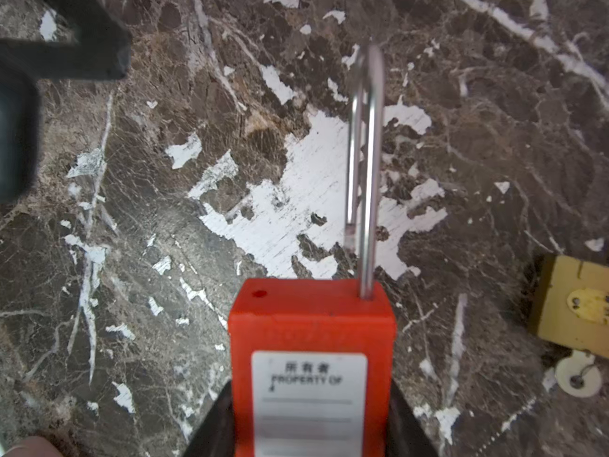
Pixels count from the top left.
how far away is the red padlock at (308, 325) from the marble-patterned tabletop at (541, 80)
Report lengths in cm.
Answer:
18.3 cm
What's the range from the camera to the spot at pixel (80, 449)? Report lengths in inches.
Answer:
8.1 in
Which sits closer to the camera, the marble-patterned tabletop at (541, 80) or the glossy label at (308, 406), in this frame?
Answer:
the glossy label
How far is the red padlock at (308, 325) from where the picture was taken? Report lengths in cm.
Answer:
7.0 cm
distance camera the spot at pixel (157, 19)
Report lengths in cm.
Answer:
19.6 cm
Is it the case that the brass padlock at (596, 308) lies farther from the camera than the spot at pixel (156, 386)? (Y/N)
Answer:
N
